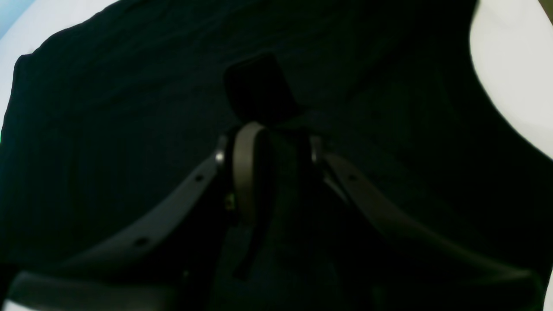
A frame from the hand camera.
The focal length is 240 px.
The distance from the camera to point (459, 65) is 17.0 cm.
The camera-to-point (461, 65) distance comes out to 17.0 cm.
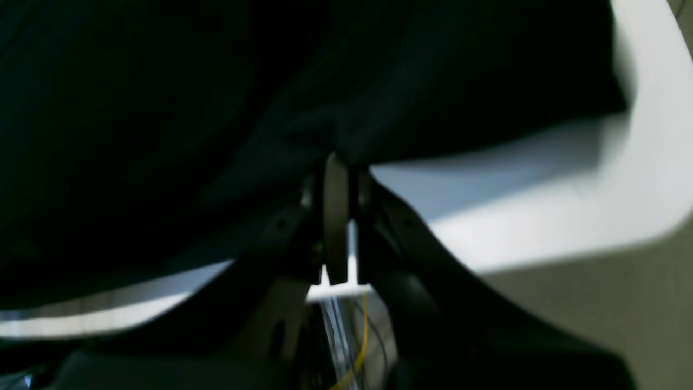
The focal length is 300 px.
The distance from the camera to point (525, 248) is 14.5 cm.
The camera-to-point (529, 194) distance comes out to 13.9 cm.
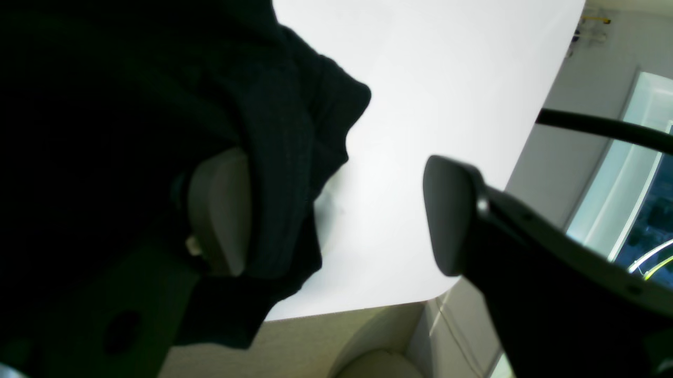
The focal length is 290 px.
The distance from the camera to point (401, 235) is 22.3 cm.
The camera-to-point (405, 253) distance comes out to 23.3 cm.
